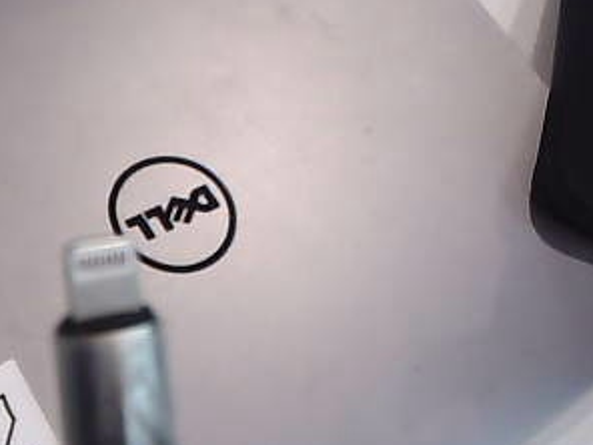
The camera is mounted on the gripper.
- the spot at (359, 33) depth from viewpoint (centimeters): 34
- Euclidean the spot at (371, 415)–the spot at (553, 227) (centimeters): 10
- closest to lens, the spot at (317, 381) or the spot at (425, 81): spot at (317, 381)
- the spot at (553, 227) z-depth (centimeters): 33
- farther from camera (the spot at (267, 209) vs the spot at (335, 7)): spot at (335, 7)
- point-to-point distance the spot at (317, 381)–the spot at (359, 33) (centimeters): 14
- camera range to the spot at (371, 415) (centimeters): 27
